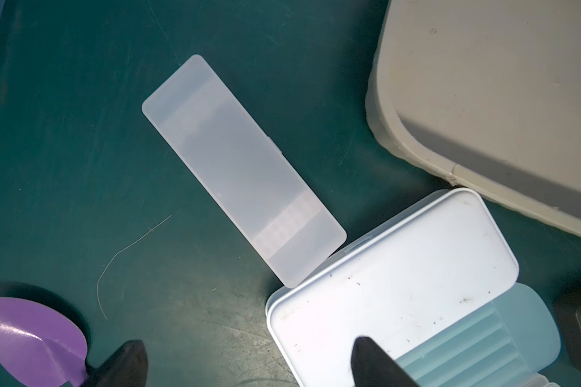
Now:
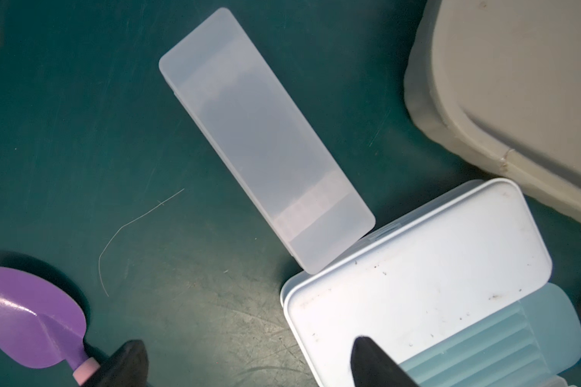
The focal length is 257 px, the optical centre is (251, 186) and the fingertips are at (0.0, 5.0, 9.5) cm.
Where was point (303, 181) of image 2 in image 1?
[277, 202]
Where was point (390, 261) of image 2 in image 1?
[363, 272]
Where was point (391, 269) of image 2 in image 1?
[365, 279]
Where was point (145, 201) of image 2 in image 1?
[137, 228]
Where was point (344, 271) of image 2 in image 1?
[320, 284]
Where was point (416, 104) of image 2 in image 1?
[376, 126]
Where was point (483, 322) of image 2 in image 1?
[458, 324]
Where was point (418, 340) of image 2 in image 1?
[395, 345]
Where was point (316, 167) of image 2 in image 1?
[289, 189]
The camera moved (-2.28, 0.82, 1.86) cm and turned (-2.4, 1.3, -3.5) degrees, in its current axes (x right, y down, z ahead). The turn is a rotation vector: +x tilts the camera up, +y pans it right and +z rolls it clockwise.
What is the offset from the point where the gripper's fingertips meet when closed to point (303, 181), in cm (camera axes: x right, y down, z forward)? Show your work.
Match in image 1: (277, 202)
Lens distortion: small
With the camera's turn undone = (277, 202) rotated by (2.4, -1.3, 3.5) degrees = (270, 193)
Shift in x = 270 - 303 = -33 px
Pixels from centre = 270 - 251 = 19 px
Depth = (focal length * move right - pixels from centre * move ahead) / shift = (257 * (-2.28) - 19 * 1.86) / (-33) = (-585.96 - 35.34) / (-33) = -621.3 / (-33) = 18.8 cm
Right of the camera = (x - centre x) * depth / focal length = (303 - 251) * 18.8 / 257 = 3.8 cm
Down from the camera = (y - centre y) * depth / focal length = (181 - 186) * 18.8 / 257 = -0.4 cm
Offset = (right, down, depth) - fingertips = (3.8, -0.4, 18.8) - (0.0, 5.0, 9.5) = (3.8, -5.4, 9.3) cm
Between the fingers? no
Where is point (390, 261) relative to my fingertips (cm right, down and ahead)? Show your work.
Match in image 1: (363, 272)
Lens distortion: small
With the camera's turn undone = (363, 272) rotated by (2.4, -1.3, 3.5) degrees = (350, 266)
Shift in x = 350 - 390 = -40 px
Pixels from centre = 350 - 251 = 99 px
Depth = (focal length * move right - pixels from centre * move ahead) / shift = (257 * (-2.28) - 99 * 1.86) / (-40) = (-585.96 - 184.14) / (-40) = -770.1 / (-40) = 19.3 cm
Right of the camera: about 10.5 cm
Down from the camera: about 5.2 cm
Offset = (right, down, depth) - fingertips = (10.5, 5.2, 19.3) - (0.0, 5.0, 9.5) = (10.5, 0.2, 9.8) cm
Between the fingers? no
